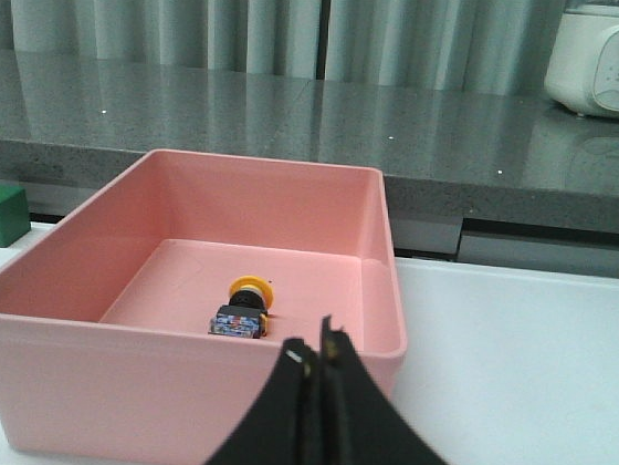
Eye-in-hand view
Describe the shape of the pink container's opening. The pink container's opening is rectangular.
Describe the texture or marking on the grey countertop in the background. Fine speckles, like stone
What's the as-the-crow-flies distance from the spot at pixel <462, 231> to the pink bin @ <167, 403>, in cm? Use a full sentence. Measured point to point, the spot at pixel <462, 231> and the pink bin @ <167, 403> are 40.2 cm apart.
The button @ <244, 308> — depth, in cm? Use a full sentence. The camera sees the button @ <244, 308> at a depth of 42.9 cm.
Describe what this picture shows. A dark gripper points toward a pink bin on a white surface, with a small yellow and black object inside the bin and a grey countertop behind it.
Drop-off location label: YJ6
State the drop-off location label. The drop-off location label is YJ6.
